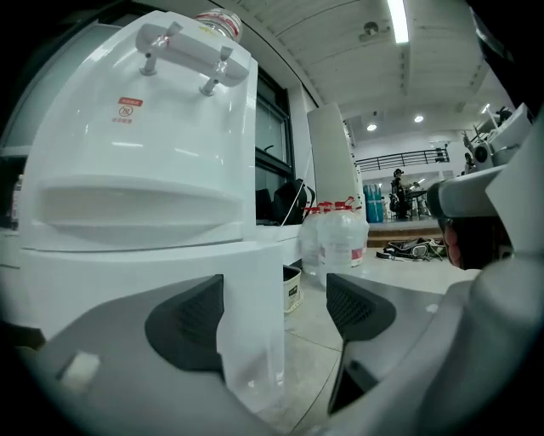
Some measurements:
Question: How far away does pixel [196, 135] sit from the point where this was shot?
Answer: I'd say 5.8 inches.

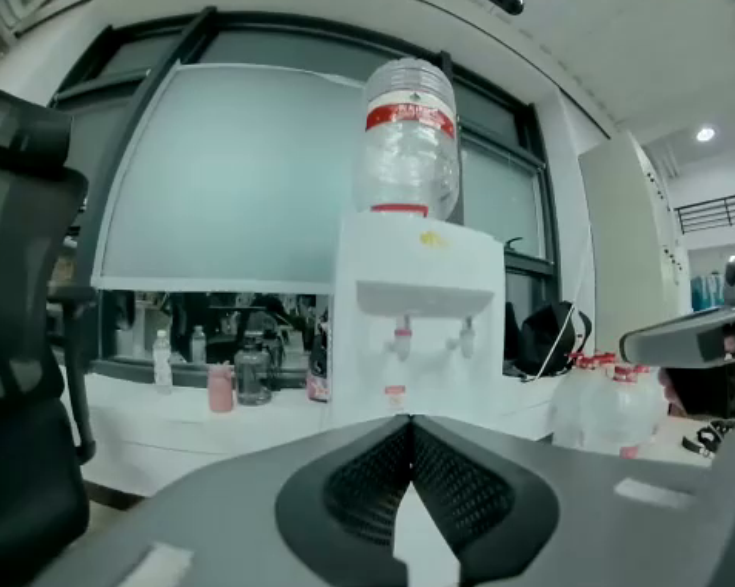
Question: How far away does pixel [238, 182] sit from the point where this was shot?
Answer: I'd say 36.7 inches.

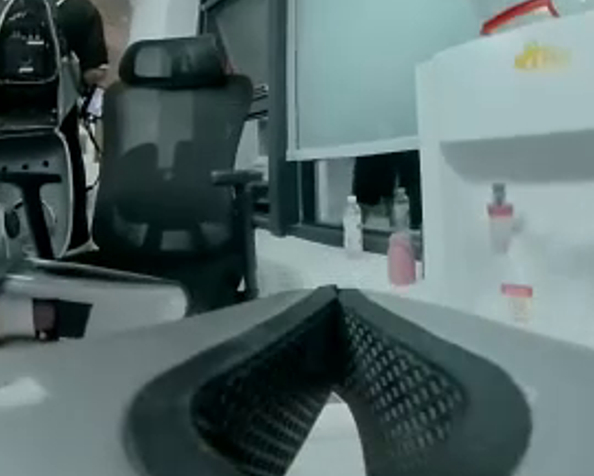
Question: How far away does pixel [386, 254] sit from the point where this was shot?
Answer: I'd say 45.4 inches.

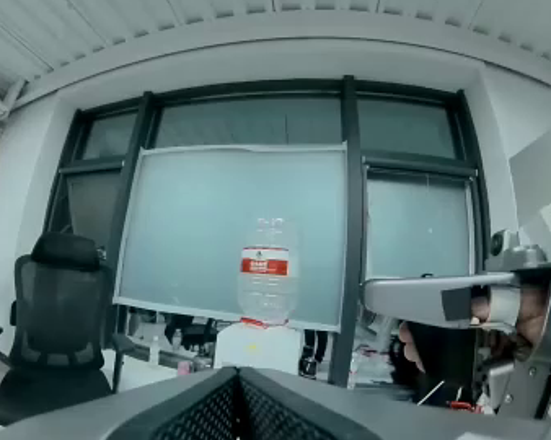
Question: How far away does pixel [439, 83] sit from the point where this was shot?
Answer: I'd say 65.4 inches.

